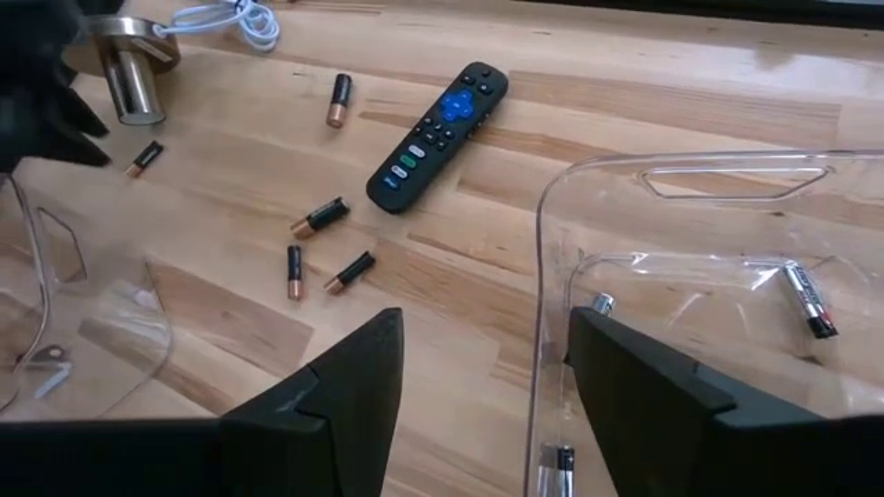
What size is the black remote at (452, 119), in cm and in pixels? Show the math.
Physical span ≈ 14.0 cm
Edge pixels: (378, 205), (496, 69)
Apparent span = sqrt((496 - 378)^2 + (205 - 69)^2) = 180 px
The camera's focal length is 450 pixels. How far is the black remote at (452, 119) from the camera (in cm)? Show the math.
Depth = focal length * physical span / apparent span = 450 * 14.0 / 180 = 35.0 cm
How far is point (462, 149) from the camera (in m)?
0.36
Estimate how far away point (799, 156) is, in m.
0.29
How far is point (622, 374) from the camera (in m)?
0.08
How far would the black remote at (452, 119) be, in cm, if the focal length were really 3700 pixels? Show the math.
Depth = focal length * physical span / apparent span = 3700 * 14.0 / 180 = 287.8 cm
